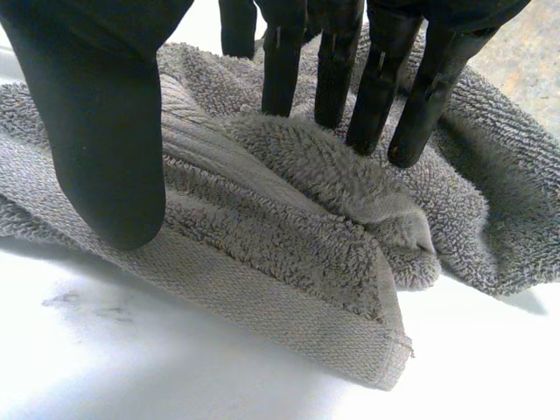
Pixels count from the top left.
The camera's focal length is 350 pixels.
The surface at <499, 84> lies at roughly 62 cm from the camera.
The camera is separated from the surface at <85, 236> by 11 cm.
distance from the surface at <499, 84> to the surface at <85, 236> is roughly 72 cm
Seen from the camera, the surface at <478, 63> lies at a depth of 65 cm.
